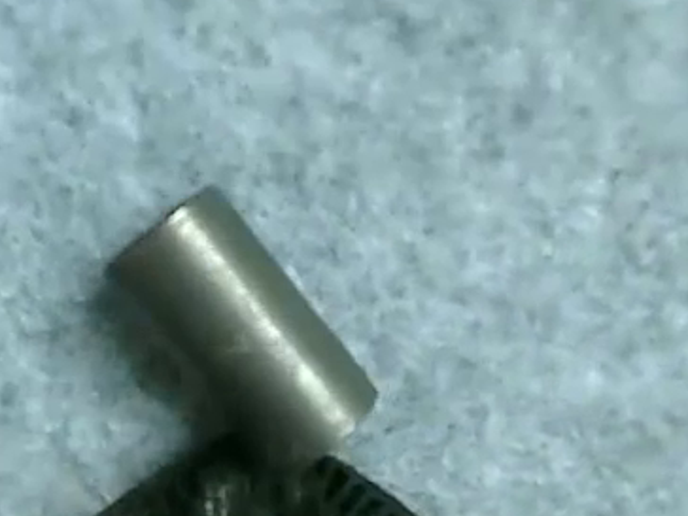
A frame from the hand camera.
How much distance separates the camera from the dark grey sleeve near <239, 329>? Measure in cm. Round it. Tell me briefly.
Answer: In camera coordinates, the dark grey sleeve near <239, 329> has a depth of 10 centimeters.
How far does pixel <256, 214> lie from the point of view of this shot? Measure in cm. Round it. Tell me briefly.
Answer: Pixel <256, 214> has a depth from the camera of 11 centimeters.
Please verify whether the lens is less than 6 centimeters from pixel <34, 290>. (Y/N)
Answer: N
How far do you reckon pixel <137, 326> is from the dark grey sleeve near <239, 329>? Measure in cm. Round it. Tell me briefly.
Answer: The 3D distance between pixel <137, 326> and the dark grey sleeve near <239, 329> comes to 2 centimeters.
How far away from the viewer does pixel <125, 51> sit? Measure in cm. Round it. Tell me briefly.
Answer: In this image, the depth of pixel <125, 51> is roughly 11 centimeters.
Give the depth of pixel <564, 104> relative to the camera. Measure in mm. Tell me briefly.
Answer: The range from the camera to pixel <564, 104> is 111 millimeters.
